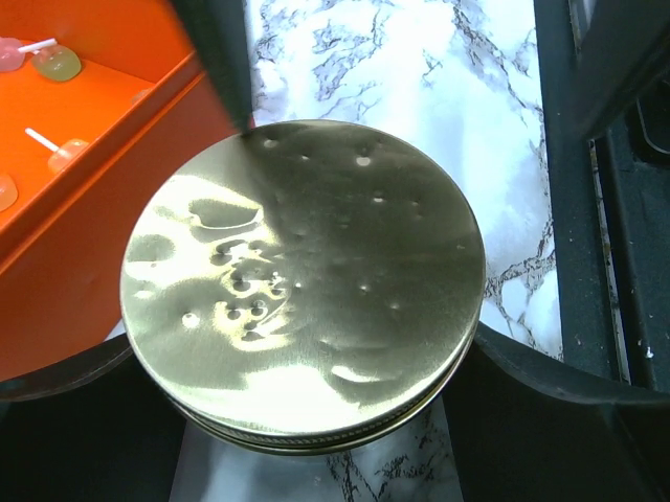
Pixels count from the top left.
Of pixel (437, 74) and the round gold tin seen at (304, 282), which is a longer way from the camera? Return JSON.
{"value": "pixel (437, 74)"}

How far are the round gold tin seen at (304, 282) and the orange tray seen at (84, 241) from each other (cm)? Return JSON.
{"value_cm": 8.1}

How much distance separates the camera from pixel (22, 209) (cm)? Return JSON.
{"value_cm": 10.6}

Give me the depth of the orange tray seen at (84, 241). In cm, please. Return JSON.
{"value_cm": 12.5}

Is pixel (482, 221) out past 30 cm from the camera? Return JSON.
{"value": false}

